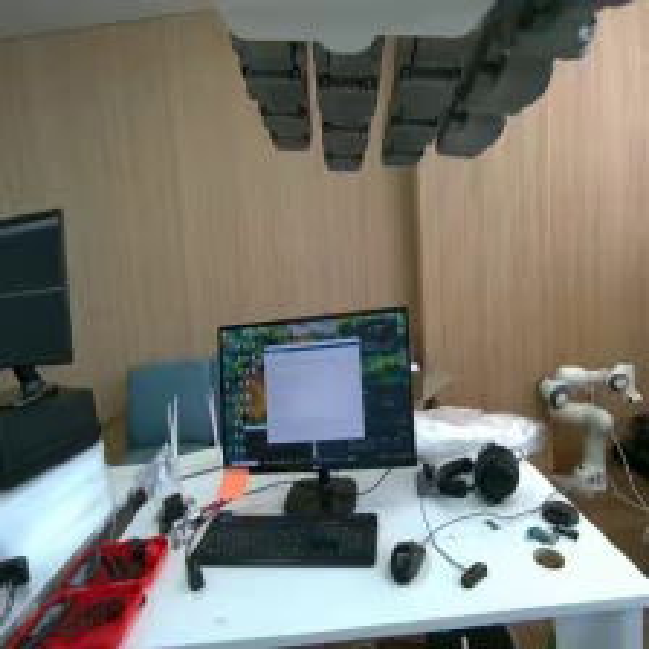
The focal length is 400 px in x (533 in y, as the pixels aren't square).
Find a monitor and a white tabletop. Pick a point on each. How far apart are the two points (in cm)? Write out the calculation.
Monitor: at (317, 398), depth ≈ 110.0 cm
White tabletop: at (325, 595), depth ≈ 80.7 cm
Difference in the image plane ≈ 26.4 cm
Depth difference = 110.0 - 80.7 = 29.3 cm
Distance = √(difference in the image plane² + depth difference²) = √(26.4² + 29.3²) = 39.4 cm
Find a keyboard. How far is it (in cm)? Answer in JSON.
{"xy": [288, 540], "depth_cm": 96.0}
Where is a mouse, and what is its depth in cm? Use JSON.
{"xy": [407, 560], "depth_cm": 82.3}
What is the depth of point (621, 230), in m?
2.588
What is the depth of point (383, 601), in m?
0.779
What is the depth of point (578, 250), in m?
2.586
